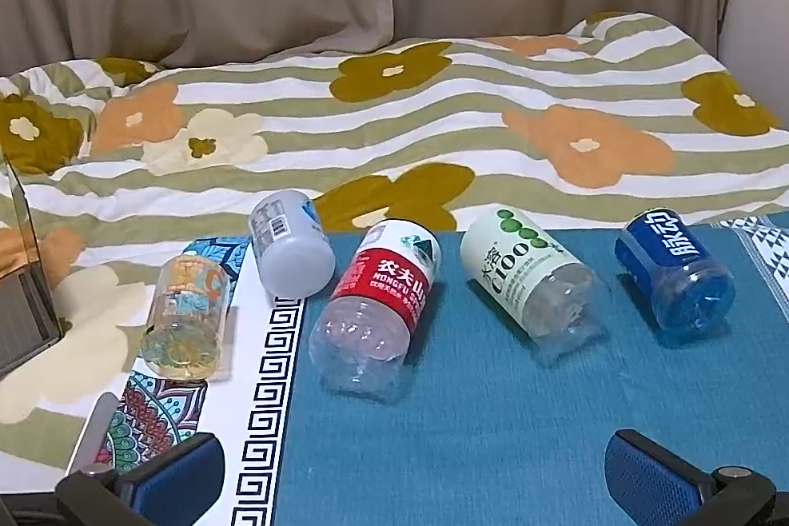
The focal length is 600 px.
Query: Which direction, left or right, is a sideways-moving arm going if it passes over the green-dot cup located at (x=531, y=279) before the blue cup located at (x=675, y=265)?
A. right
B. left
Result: A
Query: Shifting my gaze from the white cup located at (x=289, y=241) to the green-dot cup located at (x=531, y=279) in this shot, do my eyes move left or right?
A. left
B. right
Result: B
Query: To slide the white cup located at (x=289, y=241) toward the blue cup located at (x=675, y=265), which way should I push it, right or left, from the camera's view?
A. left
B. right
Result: B
